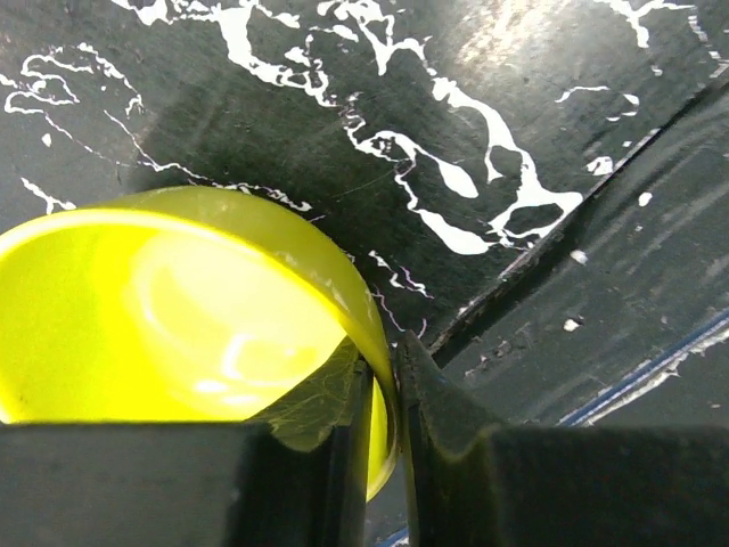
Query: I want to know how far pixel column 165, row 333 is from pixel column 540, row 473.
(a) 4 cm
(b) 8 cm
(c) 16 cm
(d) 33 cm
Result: c
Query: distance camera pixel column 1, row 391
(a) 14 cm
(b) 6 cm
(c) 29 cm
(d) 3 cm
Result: a
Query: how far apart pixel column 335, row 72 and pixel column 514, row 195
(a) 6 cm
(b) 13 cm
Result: a
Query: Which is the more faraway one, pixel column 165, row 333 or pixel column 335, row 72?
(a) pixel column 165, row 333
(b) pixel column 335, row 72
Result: a
